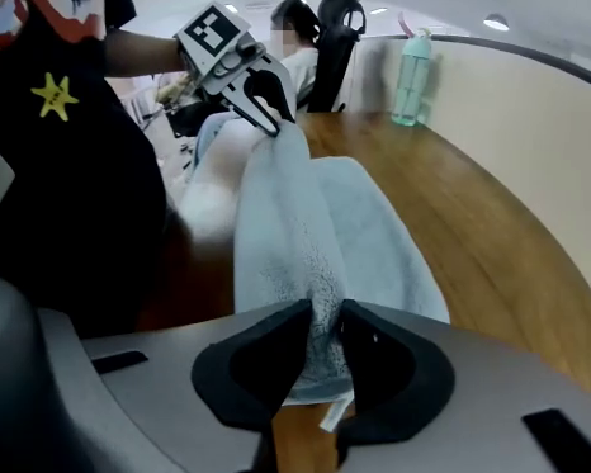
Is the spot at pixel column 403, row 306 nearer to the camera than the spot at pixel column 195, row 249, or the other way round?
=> The spot at pixel column 403, row 306
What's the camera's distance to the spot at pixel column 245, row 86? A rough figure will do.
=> Around 22 centimeters
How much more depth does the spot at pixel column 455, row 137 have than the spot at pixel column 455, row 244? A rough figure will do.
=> Around 15 centimeters
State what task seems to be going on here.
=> Two grippers seem to be holding a cloth over a table, probably to fold or spread it.
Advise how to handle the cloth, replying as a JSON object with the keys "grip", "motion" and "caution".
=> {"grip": "pinch the fabric firmly near an edge or corner", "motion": "lift and move it slowly, keeping both held points steady", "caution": "avoid pulling hard enough to stretch it or make it slip"}
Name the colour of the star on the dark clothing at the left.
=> Yellow
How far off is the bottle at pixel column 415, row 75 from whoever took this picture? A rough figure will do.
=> Around 33 centimeters
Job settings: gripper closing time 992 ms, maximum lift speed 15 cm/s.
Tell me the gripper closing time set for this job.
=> The gripper closing time is set to 992 ms.
